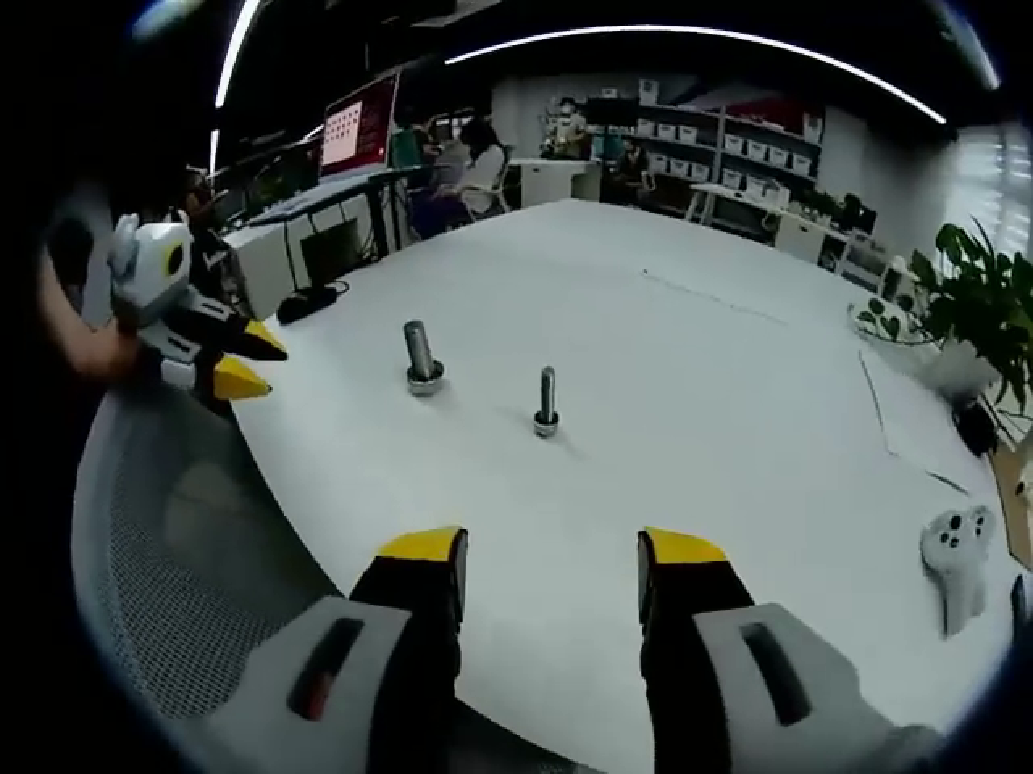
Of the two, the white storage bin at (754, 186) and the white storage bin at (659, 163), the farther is the white storage bin at (659, 163).
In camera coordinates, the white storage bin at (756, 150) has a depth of 323 cm.
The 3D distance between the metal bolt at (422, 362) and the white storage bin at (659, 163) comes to 565 cm.
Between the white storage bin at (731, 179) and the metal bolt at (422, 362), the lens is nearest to the metal bolt.
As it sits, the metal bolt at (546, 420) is 6 cm tall.
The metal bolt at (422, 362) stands 7 cm high.
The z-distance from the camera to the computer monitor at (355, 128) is 56 cm.
